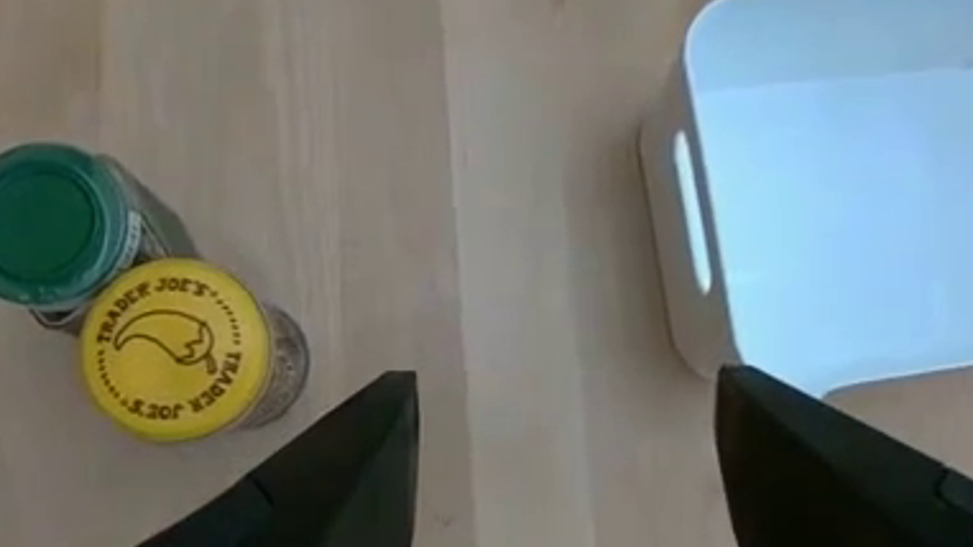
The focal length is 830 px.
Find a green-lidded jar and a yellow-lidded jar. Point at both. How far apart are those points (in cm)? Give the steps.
Green-lidded jar: pixel (62, 221), depth: about 22.1 cm
Yellow-lidded jar: pixel (192, 348), depth: about 21.8 cm
Offset in the image plane: about 5.0 cm
Depth offset = 22.1 - 21.8 = 0.3 cm
Total distance = sqrt(offset in the image plane^2 + depth offset^2) = sqrt(5.0^2 + 0.3^2) = 5.0 cm
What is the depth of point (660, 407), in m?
0.337
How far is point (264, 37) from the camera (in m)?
0.345
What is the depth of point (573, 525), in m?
0.326
